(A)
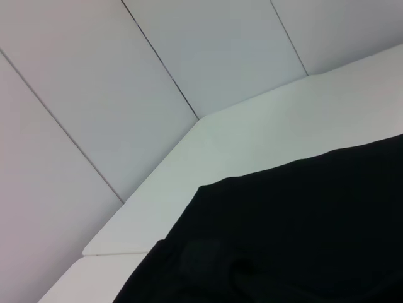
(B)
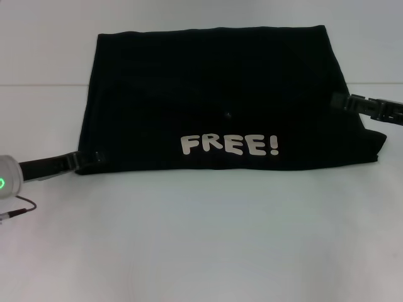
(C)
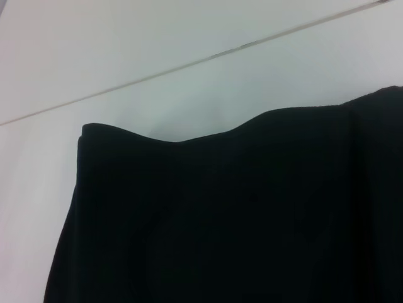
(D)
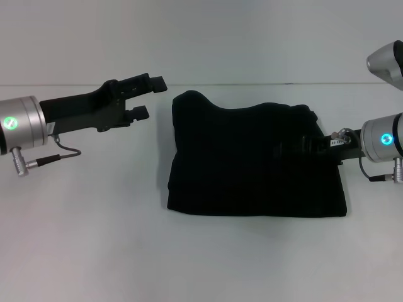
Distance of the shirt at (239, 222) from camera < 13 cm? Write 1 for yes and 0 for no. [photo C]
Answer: 0
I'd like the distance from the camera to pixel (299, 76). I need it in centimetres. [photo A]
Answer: 96.2 cm
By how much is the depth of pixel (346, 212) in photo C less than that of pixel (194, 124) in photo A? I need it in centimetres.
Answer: 98.1 cm
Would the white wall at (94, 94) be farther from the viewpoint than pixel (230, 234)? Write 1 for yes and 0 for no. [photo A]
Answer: 1
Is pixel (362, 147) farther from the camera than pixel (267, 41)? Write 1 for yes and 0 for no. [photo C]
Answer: 0
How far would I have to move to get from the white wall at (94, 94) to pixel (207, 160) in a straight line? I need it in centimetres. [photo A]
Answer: 34.3 cm
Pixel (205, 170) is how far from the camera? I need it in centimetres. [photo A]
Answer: 83.4 cm
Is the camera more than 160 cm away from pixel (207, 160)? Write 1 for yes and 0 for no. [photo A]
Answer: 0
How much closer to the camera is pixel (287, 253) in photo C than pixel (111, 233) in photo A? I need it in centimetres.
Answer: 62.6 cm
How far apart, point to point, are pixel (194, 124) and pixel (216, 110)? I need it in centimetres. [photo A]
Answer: 8.7 cm
